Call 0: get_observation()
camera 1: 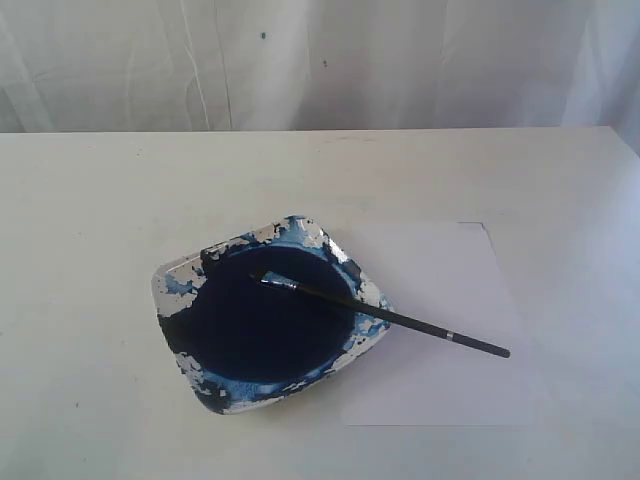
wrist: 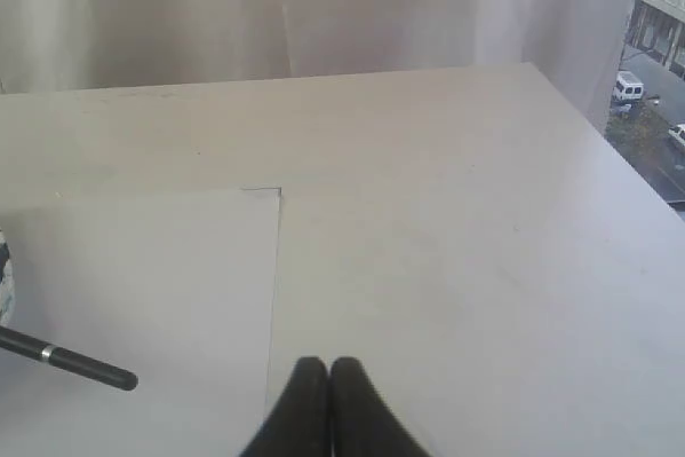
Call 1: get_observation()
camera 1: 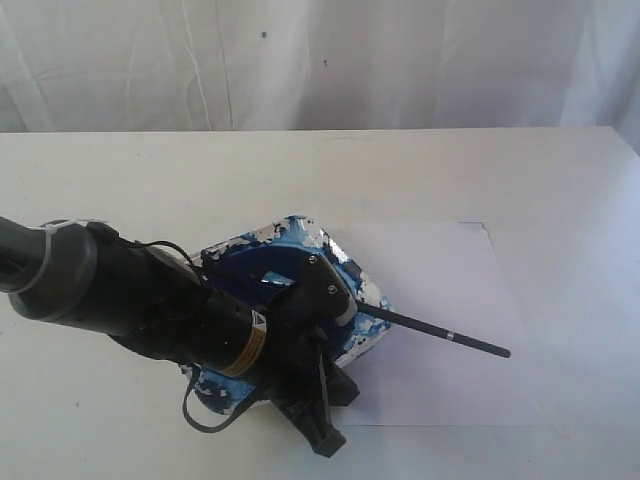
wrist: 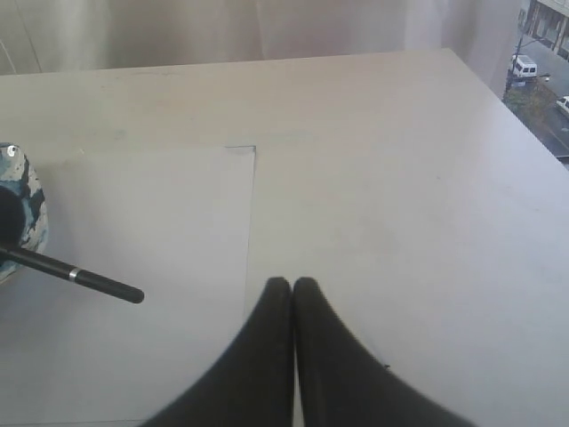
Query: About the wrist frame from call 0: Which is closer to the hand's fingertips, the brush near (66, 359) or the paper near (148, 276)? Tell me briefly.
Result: The brush is nearest.
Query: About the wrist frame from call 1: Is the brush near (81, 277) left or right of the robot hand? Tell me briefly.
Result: My answer: left.
